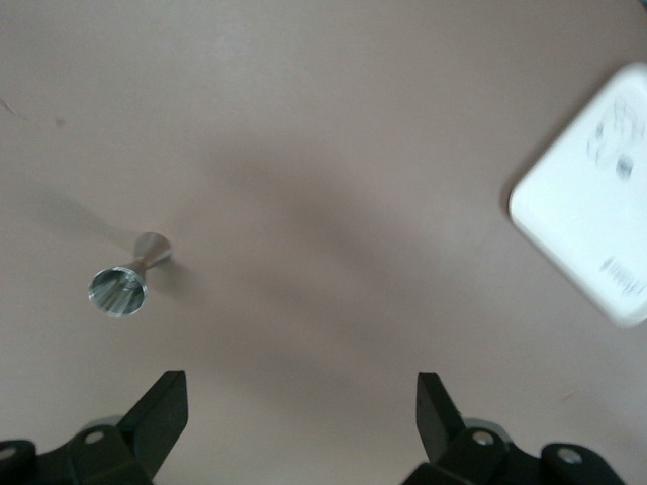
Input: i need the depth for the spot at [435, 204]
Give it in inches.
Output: 18.9 in
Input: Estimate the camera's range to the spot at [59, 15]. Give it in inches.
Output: 14.6 in
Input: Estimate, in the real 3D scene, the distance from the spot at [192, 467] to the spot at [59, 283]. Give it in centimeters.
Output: 32.2 cm
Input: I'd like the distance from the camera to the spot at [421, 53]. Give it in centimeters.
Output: 42.2 cm
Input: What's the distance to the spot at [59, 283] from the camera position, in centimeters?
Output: 45.3 cm
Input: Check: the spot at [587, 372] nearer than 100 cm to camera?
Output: yes
